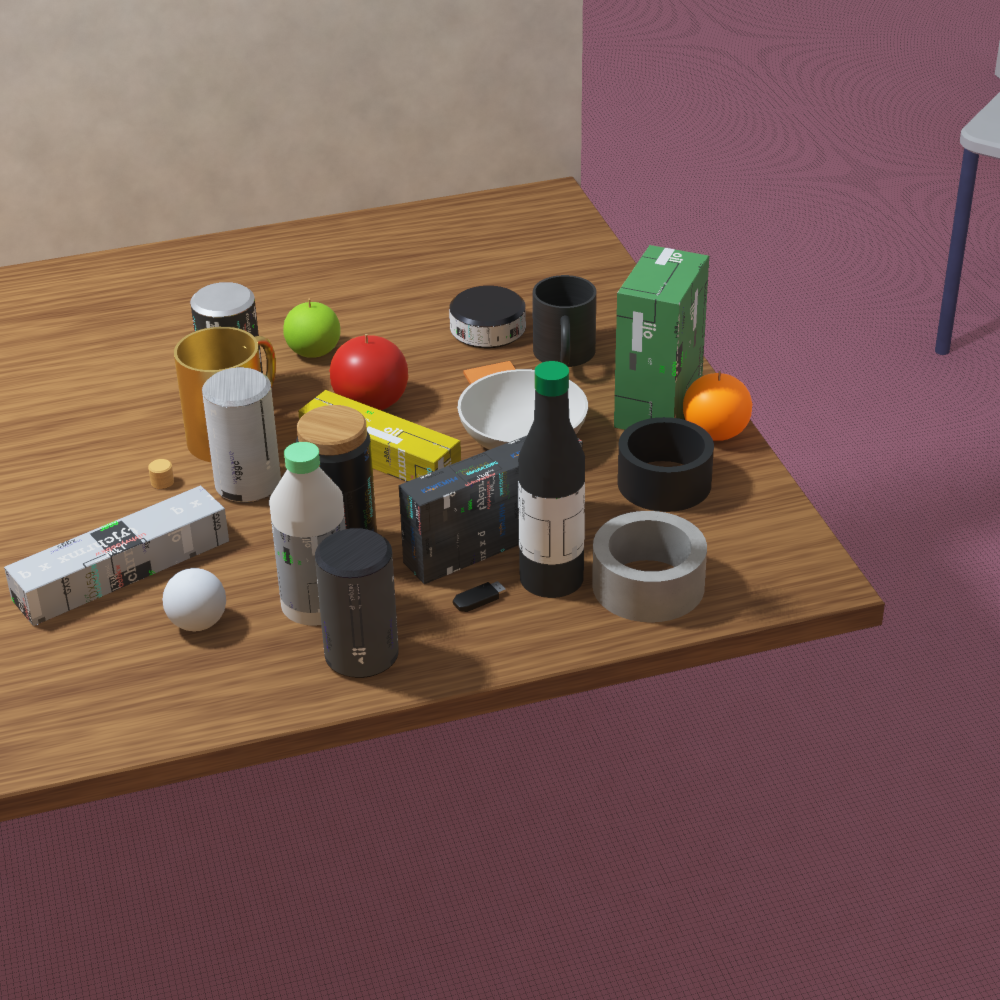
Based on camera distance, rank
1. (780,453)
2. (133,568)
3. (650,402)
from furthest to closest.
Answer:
1. (780,453)
2. (650,402)
3. (133,568)

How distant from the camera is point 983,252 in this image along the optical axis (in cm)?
393.8

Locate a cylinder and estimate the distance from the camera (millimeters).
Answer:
[161,473], 1869 millimeters

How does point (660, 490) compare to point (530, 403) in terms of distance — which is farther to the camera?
point (530, 403)

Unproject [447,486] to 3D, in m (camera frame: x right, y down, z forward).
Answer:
(-0.048, -0.012, 1.721)

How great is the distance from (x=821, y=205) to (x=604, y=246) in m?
1.972

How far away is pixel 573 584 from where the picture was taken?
5.697ft

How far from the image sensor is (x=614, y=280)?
2.194 m

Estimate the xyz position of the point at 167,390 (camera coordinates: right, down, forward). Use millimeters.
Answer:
(-358, -118, 2024)

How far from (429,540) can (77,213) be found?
76.8cm

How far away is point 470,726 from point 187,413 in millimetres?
1060

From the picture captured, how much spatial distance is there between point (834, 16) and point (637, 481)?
3434 millimetres

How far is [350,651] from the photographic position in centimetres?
163.0

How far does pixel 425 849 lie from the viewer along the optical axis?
8.635ft

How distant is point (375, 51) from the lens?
222.6 centimetres

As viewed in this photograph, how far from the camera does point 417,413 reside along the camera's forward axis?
6.501 ft

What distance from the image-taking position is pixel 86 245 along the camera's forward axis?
226.1cm

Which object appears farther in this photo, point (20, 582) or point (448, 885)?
point (448, 885)
